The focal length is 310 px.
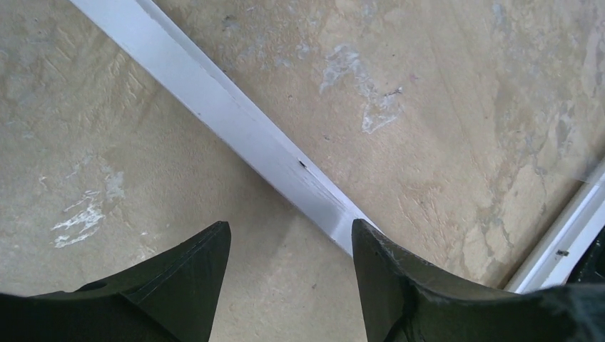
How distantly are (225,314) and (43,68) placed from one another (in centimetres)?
15.2

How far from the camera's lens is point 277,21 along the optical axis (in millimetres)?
164

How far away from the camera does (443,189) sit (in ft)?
0.705

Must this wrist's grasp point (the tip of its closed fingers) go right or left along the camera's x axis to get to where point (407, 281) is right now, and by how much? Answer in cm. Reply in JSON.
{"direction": "right", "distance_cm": 3.2}

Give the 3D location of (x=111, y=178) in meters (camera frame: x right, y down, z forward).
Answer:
(-0.096, 0.002, 0.149)

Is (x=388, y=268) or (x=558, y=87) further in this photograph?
(x=558, y=87)

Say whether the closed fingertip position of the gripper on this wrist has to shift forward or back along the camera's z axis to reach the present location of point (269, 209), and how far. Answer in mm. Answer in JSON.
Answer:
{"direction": "forward", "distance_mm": 28}

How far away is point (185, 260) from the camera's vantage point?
91 millimetres

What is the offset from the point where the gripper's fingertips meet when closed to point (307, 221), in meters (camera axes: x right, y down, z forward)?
(0.008, 0.004, 0.037)

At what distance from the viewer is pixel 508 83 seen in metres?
0.221

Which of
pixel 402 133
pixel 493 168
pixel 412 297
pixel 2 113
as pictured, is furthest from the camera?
pixel 493 168

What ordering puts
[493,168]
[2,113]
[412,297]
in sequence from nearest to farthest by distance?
1. [412,297]
2. [2,113]
3. [493,168]

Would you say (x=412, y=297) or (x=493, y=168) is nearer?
(x=412, y=297)

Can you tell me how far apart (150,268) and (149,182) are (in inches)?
3.22

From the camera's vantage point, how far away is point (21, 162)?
13.7cm

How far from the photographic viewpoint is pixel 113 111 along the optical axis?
0.145 m

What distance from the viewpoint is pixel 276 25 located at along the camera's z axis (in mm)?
164

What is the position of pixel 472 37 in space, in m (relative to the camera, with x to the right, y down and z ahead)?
(0.112, -0.092, 0.205)

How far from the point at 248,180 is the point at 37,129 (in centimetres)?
9.8

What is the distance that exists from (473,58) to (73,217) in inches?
10.04

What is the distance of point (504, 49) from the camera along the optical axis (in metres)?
0.215

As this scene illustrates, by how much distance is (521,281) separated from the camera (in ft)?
0.754

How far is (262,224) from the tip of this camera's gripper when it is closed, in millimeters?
34

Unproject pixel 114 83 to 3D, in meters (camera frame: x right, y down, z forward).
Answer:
(-0.091, -0.043, 0.144)

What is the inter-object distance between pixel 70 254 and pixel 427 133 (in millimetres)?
214

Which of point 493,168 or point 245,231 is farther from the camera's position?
point 493,168

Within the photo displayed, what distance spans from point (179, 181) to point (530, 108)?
0.253 metres
